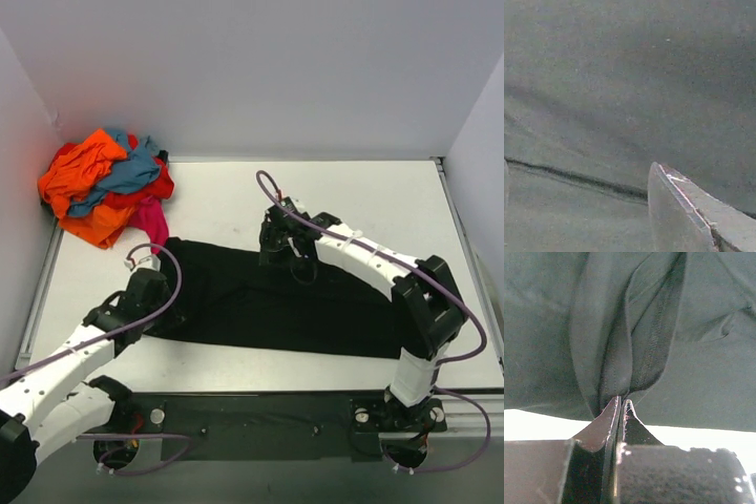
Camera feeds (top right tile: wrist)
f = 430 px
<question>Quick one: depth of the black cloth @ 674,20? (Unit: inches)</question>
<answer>7.8 inches</answer>
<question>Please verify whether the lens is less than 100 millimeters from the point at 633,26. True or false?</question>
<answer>false</answer>
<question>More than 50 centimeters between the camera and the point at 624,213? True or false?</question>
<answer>false</answer>
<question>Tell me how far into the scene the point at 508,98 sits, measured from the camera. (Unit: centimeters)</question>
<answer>22.7 centimeters</answer>
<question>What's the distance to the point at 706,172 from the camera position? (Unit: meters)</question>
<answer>0.225 meters</answer>
